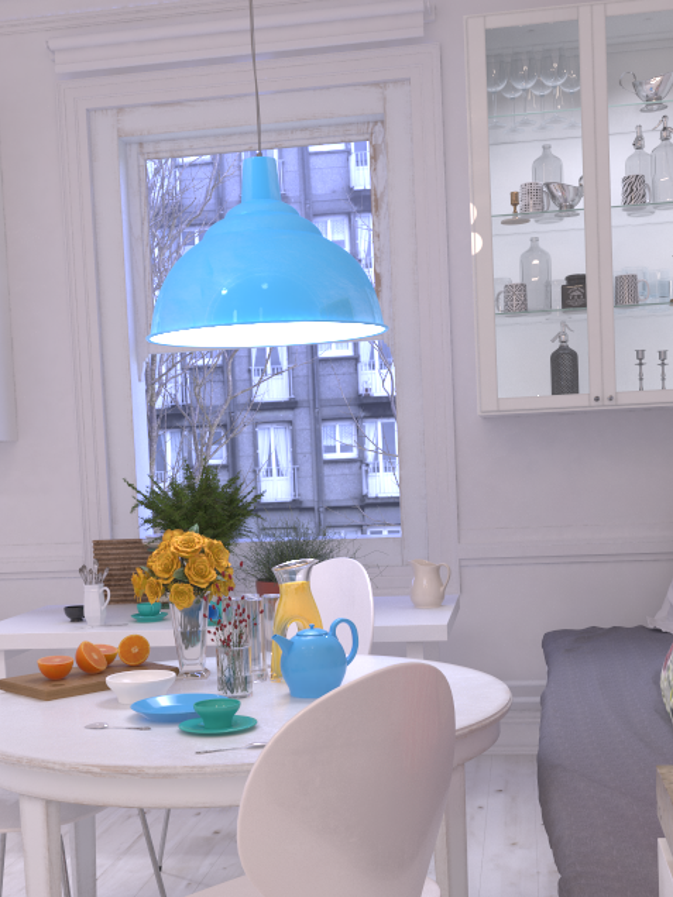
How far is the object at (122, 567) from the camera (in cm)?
453.7
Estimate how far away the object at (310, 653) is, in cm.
261.9
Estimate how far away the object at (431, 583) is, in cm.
407.2
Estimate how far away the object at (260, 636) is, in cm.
283.6
